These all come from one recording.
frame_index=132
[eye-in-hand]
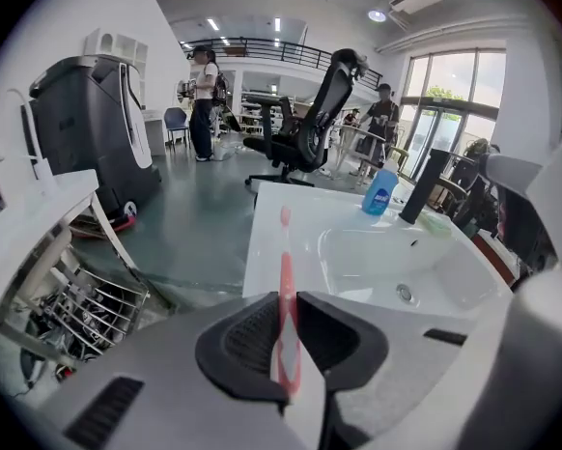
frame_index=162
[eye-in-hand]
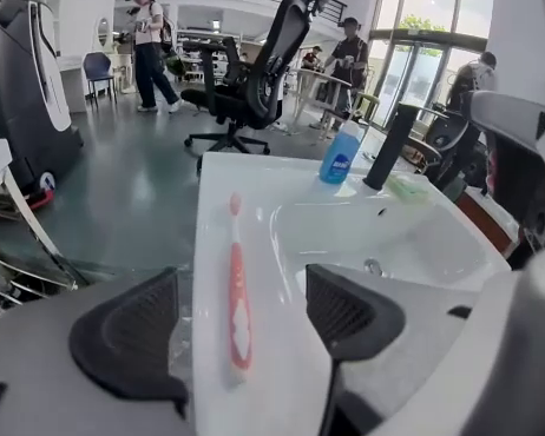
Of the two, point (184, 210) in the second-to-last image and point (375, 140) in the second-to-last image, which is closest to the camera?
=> point (184, 210) in the second-to-last image
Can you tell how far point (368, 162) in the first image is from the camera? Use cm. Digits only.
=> 148
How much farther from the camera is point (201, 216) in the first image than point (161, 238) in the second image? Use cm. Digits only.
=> 26
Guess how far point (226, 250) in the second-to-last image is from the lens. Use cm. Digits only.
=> 77
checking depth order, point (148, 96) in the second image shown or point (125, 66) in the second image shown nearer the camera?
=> point (148, 96) in the second image shown
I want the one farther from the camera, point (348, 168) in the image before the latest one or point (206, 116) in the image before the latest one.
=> point (348, 168) in the image before the latest one
